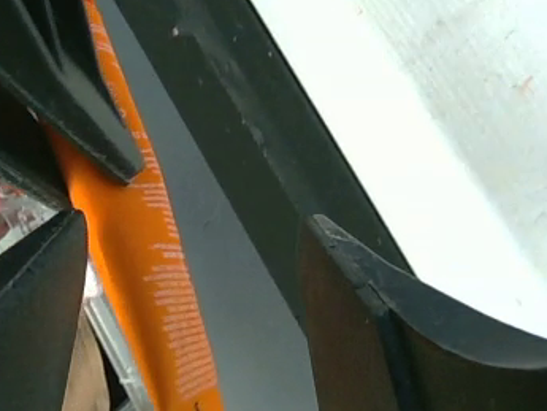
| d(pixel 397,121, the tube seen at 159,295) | 24.5 cm |
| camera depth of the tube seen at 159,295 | 15.8 cm |
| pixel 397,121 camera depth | 37.0 cm |
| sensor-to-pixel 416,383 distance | 7.4 cm |
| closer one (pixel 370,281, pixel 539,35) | pixel 370,281 |
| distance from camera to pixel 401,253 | 40.8 cm |
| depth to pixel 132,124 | 17.6 cm |
